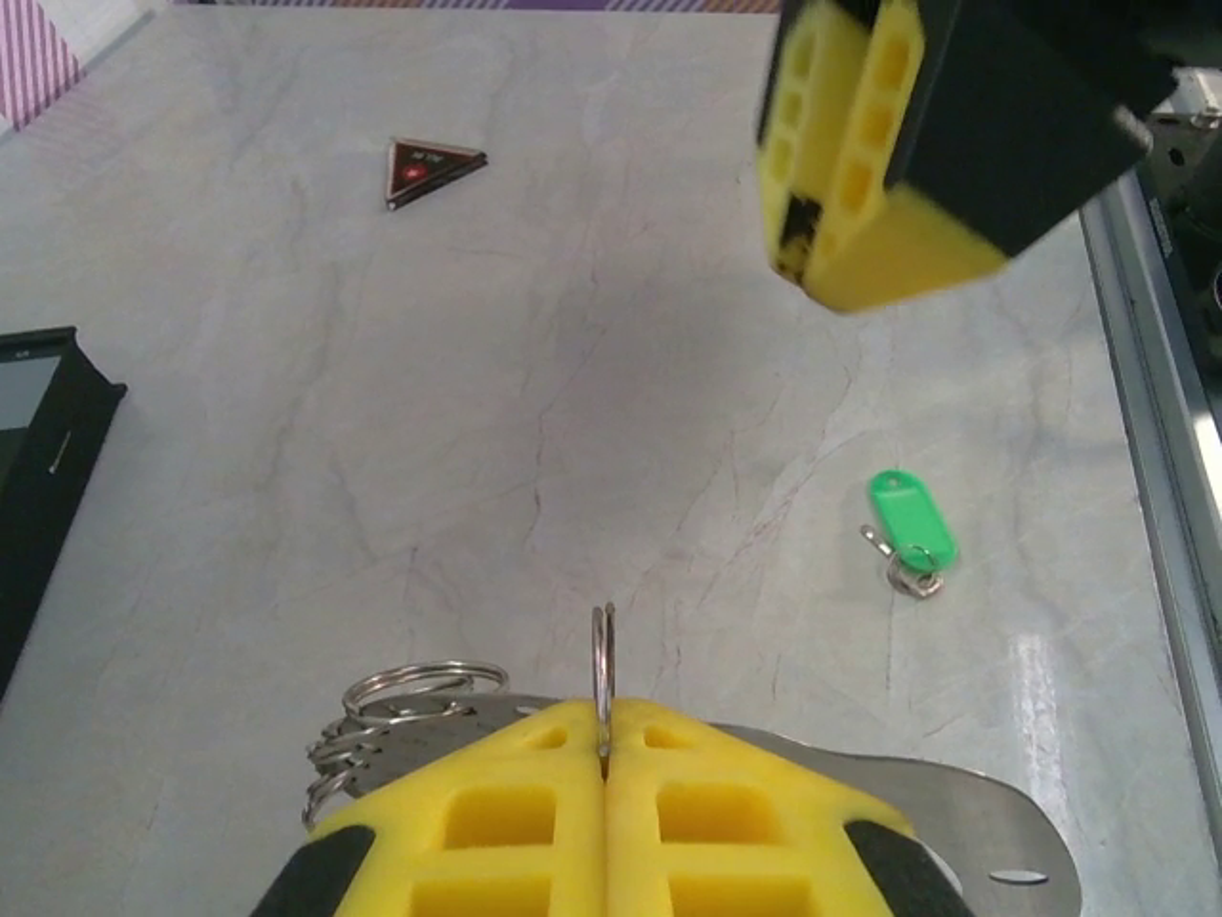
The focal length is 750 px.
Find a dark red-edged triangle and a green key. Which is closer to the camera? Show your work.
Dark red-edged triangle: at (422, 167), depth ≈ 45.7 cm
Green key: at (913, 526), depth ≈ 28.9 cm
Compare the depths: 28.9 < 45.7
Closer: green key
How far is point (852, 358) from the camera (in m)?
0.347
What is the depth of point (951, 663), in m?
0.261
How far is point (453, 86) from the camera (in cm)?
52.7
